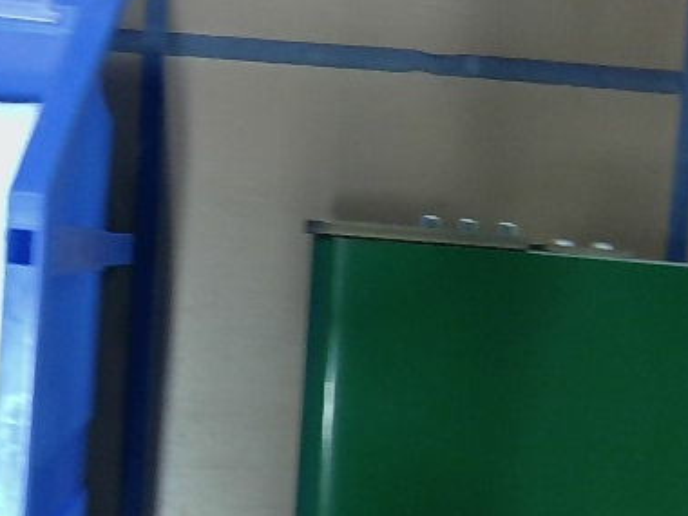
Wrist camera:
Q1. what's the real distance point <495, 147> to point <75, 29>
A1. 0.188 m

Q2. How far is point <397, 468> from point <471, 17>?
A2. 0.201 m

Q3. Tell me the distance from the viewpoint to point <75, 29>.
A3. 0.298 m

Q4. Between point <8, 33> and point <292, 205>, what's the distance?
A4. 0.138 m

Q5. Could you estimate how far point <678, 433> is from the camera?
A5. 0.323 m

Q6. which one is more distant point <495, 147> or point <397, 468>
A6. point <495, 147>

